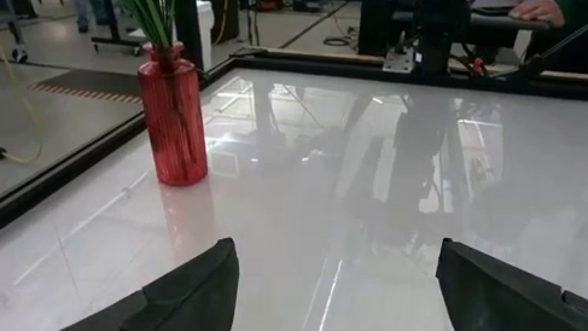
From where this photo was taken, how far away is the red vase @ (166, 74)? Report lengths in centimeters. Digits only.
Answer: 34.1
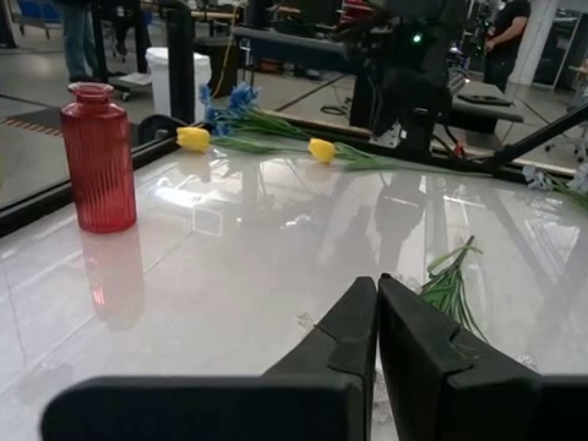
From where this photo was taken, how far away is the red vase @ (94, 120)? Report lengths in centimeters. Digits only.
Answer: 34.0
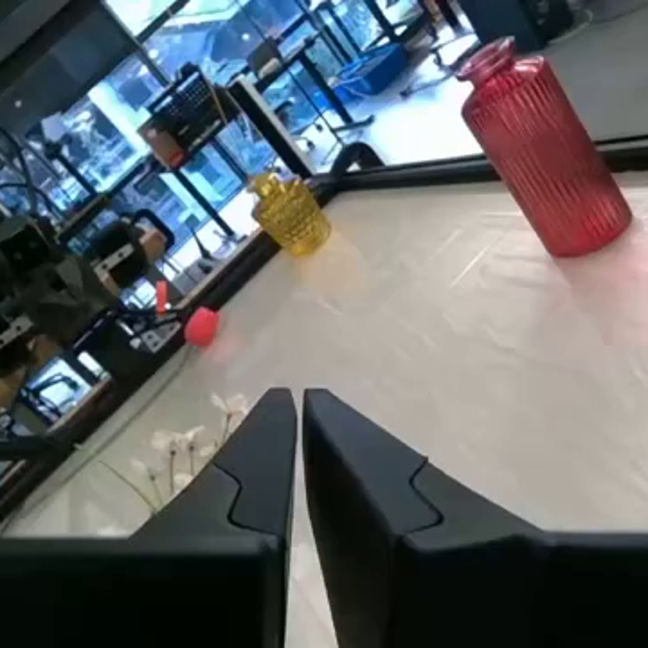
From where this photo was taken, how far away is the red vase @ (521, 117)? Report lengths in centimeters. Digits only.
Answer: 31.3
